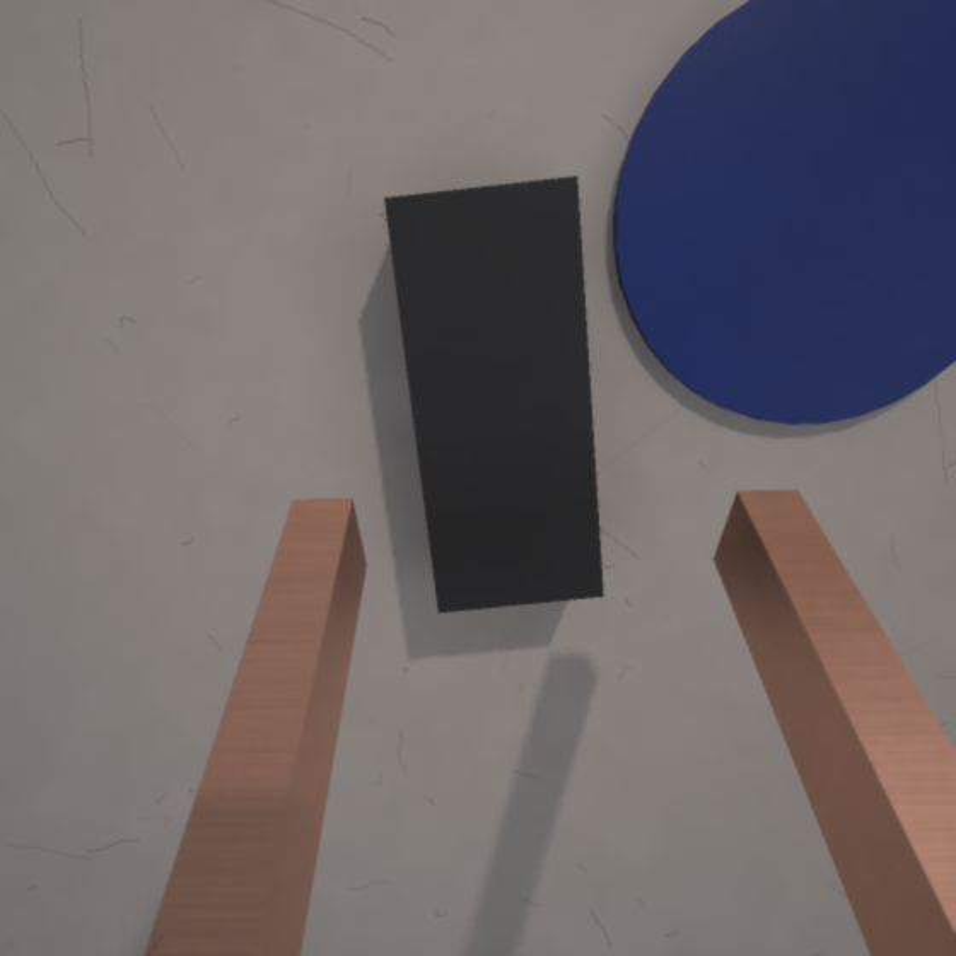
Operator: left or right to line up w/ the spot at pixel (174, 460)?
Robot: Relative to the gripper, the spot at pixel (174, 460) is on the left.
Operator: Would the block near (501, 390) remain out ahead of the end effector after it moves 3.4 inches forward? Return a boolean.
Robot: false
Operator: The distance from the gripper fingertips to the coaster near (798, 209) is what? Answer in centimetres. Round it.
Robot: Measured from the fingertips, the coaster near (798, 209) is 10 centimetres away.
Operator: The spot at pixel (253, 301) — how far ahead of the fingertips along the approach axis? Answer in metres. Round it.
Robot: In the pointing direction, the distance still to close between the jaws and the spot at pixel (253, 301) is 0.07 metres.
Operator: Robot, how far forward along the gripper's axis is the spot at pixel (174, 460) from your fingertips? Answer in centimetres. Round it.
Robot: The approach-axis offset between the TCP and the spot at pixel (174, 460) is 5 centimetres.
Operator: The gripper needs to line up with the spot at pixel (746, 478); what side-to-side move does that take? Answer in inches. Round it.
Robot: The side-to-side move that centers the gripper on the spot at pixel (746, 478) is 2 inches right.
